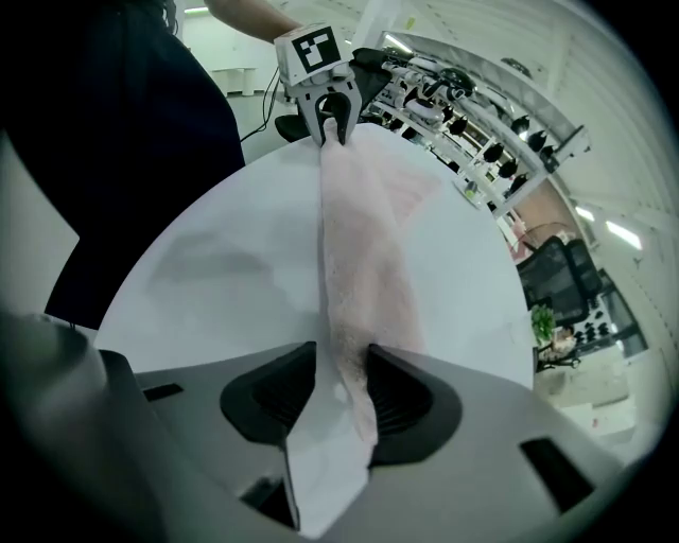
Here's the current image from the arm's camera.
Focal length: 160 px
**Please tell me whether the towel at (366, 265) or the spot at (251, 311) is farther from the camera.**
towel at (366, 265)

**Can you measure the towel at (366, 265) to the spot at (312, 405) in millimetres? Leave out the unit.**
117

**Can you estimate how far the spot at (198, 296) is from the spot at (251, 311) in millimetres? Leave out the unit.**
45

**Does the spot at (363, 244) sit beyond the 180 mm mark from the camera? True or false?**
False

**At what distance from the camera does the spot at (359, 392) appear in millimetres? Leave out the unit.**
111

**How far back from the lens is the spot at (312, 405) in millimetres? Leave out the unit.**
91

